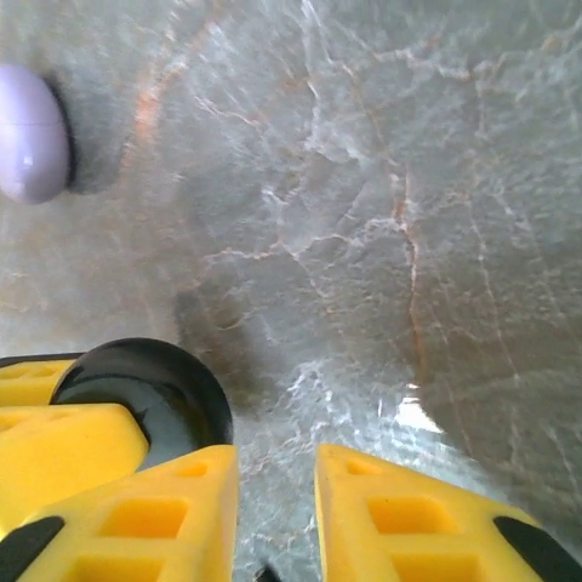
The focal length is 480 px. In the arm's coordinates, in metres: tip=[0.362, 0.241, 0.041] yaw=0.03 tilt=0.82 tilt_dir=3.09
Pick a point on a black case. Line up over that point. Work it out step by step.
Black case: at (143, 388)
Going straight down, the gripper lands at: (352, 413)
Offset right in the image ≈ -0.039 m
Offset up in the image ≈ 0.002 m
Image right, in the arm's axes = (cos(yaw), sin(yaw)) = (cos(0.03), sin(0.03)) = (1.000, 0.030)
Image up, in the arm's axes = (-sin(yaw), cos(yaw)) = (-0.030, 1.000)
Move = offset right * image right + offset up * image up = -0.039 * (1.000, 0.030) + 0.002 * (-0.030, 1.000) = (-0.039, 0.001) m
New position = tip + move = (0.362, 0.241) + (-0.039, 0.001) = (0.323, 0.242) m
Length of the move = sqrt((-0.039)^2 + 0.001^2) = 0.039 m
Lined up already (within 0.02 m)? 0.039 >= 0.02, so no
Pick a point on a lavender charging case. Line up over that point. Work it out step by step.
Lavender charging case: at (22, 131)
Going straight down, the gripper lands at: (352, 413)
Offset right in the image ≈ -0.124 m
Offset up in the image ≈ 0.057 m
Image right, in the arm's axes = (cos(yaw), sin(yaw)) = (cos(0.03), sin(0.03)) = (1.000, 0.030)
Image up, in the arm's axes = (-sin(yaw), cos(yaw)) = (-0.030, 1.000)
Move = offset right * image right + offset up * image up = -0.124 * (1.000, 0.030) + 0.057 * (-0.030, 1.000) = (-0.126, 0.053) m
New position = tip + move = (0.362, 0.241) + (-0.126, 0.053) = (0.236, 0.294) m
Length of the move = sqrt((-0.126)^2 + 0.053^2) = 0.137 m
Lined up already (within 0.02 m)? 0.137 >= 0.02, so no
